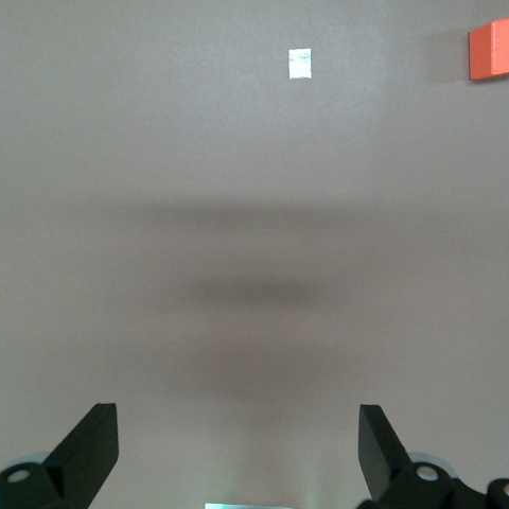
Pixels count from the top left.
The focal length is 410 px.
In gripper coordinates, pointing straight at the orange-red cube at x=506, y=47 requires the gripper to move up.
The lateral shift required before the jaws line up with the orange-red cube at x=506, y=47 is 248 millimetres right.
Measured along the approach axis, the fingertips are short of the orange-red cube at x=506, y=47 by 261 millimetres.
